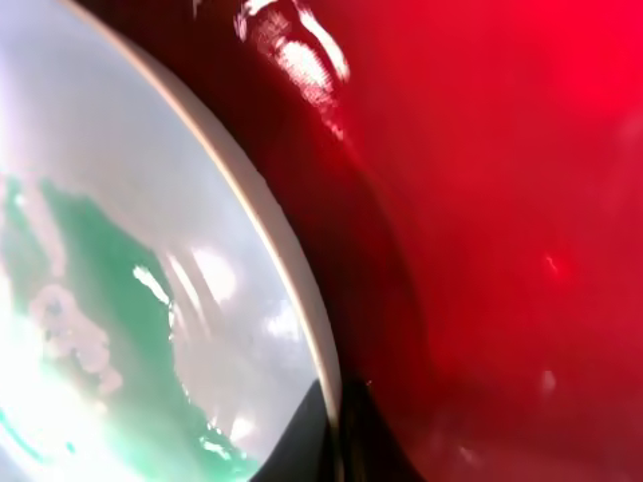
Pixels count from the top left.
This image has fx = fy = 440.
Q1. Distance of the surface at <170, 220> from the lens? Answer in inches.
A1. 3.7 in.

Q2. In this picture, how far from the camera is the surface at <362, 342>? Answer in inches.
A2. 3.6 in.

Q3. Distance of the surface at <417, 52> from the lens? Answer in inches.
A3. 2.8 in.

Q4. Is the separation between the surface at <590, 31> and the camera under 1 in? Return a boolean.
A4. False

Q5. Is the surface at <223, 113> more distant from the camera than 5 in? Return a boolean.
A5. False

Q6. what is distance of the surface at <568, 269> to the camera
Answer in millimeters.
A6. 72 mm.

